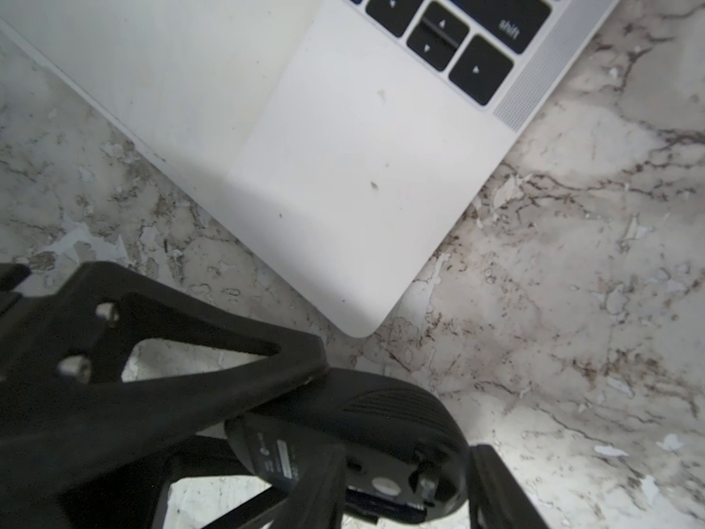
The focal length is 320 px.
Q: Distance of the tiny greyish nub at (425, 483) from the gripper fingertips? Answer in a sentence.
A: The Euclidean distance from the gripper fingertips to the tiny greyish nub at (425, 483) is 15 millimetres.
